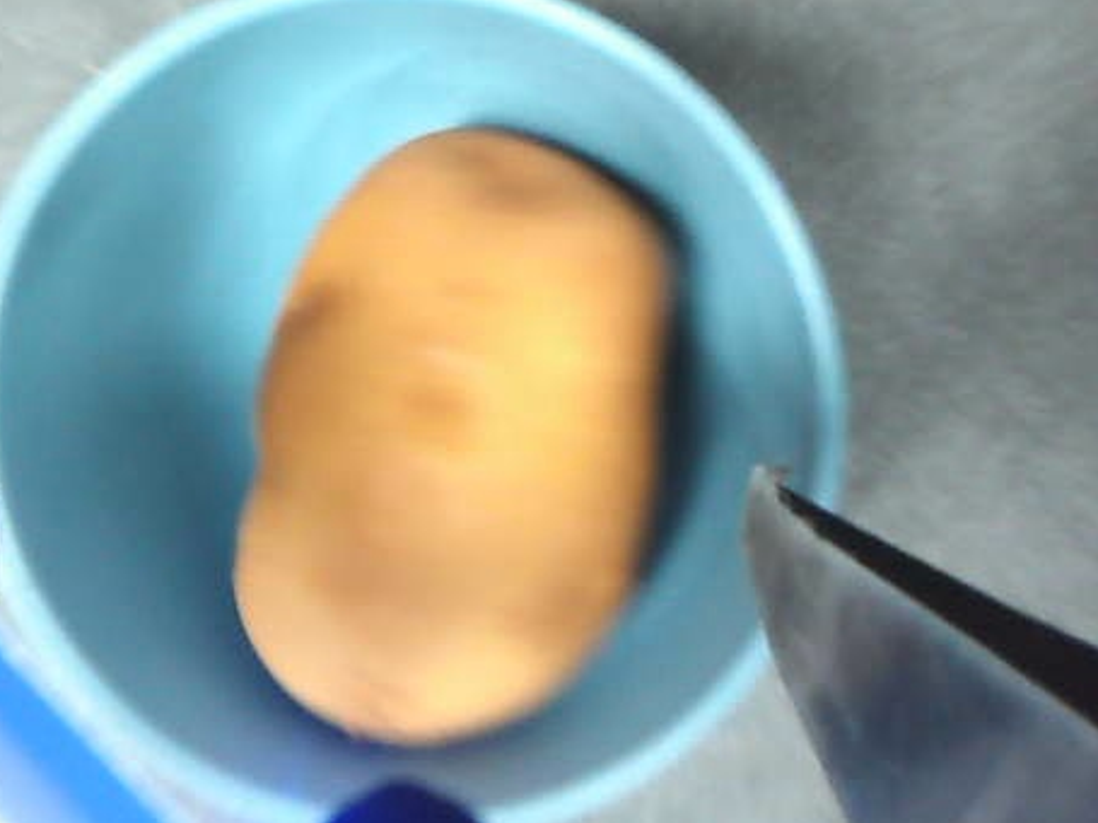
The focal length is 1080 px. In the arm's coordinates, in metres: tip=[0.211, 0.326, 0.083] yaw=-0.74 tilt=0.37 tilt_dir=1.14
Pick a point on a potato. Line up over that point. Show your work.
Potato: pixel (454, 428)
Where the gripper would land: (430, 424)
Gap right in the image ≈ 0.008 m
Gap up in the image ≈ 0.007 m
Image right, in the arm's axes = (cos(yaw), sin(yaw)) = (cos(-0.74), sin(-0.74)) = (0.738, -0.674)
Image up, in the arm's axes = (-sin(yaw), cos(yaw)) = (0.674, 0.738)
Move = gap right · image right + gap up · image up = 0.008 · (0.738, -0.674) + 0.007 · (0.674, 0.738) = (0.011, 0.000) m
New position = tip + move = (0.211, 0.326) + (0.011, 0.000) = (0.222, 0.326) m
Length of the move = √(0.011² + 0.000²) = 0.011 m
Lined up to begin with (within 0.02 m)? 0.011 < 0.02, so yes
